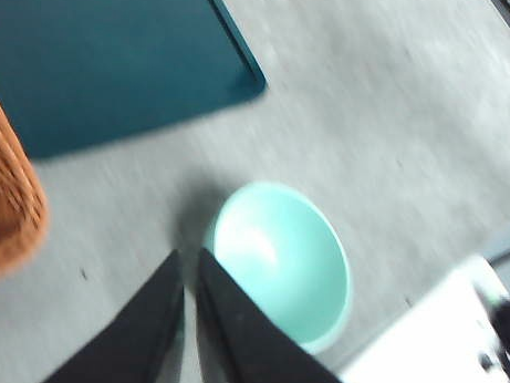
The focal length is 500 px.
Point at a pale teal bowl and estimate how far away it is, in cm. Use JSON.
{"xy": [269, 237], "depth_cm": 42.1}
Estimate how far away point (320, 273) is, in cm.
40.0
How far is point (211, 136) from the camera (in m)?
0.450
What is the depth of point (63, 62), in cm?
40.5
